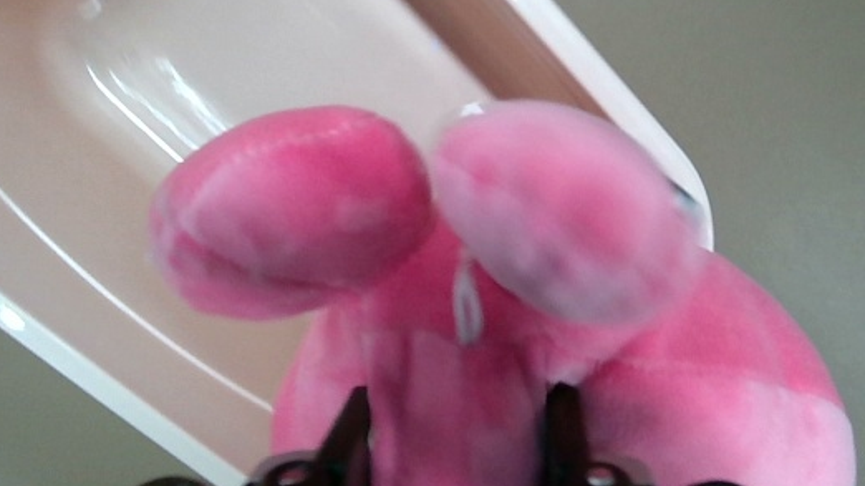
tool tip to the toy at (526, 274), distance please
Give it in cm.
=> 4.9cm from the fingertips.
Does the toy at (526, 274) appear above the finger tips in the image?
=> Yes.
